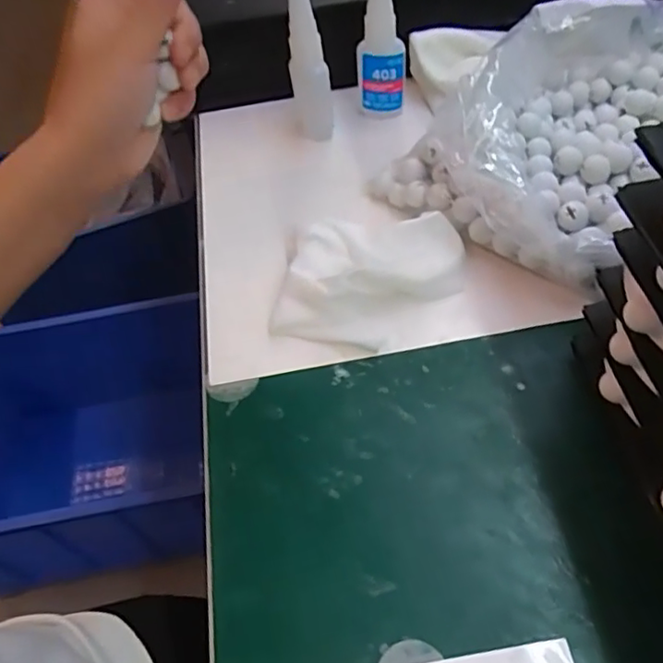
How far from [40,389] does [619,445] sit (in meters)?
1.153

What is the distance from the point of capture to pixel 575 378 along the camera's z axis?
1.018 ft

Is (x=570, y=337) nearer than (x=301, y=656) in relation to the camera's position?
No

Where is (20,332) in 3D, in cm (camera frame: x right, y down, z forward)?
(-57.5, 0.4, 111.1)

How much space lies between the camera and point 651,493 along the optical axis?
25.7 centimetres

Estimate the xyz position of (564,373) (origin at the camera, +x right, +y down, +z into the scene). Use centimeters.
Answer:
(12.5, 2.3, 31.3)

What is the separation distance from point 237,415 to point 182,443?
1038mm

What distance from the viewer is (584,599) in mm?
244

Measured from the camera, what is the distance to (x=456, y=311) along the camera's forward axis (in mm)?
340

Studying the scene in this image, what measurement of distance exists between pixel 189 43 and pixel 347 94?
19.9 centimetres

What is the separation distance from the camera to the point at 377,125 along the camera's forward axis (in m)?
0.465

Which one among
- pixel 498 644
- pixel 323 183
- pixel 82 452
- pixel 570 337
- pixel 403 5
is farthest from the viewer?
pixel 82 452

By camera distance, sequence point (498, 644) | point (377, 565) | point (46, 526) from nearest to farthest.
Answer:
1. point (498, 644)
2. point (377, 565)
3. point (46, 526)

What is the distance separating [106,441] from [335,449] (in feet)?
3.594

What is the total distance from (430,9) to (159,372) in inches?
36.58

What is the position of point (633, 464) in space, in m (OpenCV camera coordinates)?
(0.140, 0.062, 0.268)

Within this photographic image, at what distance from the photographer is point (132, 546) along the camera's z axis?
93.6 cm

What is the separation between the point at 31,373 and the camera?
1163 mm

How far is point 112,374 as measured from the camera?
1193mm

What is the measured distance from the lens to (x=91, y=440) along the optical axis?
1257 millimetres

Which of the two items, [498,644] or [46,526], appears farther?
[46,526]

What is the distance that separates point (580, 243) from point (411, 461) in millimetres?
145
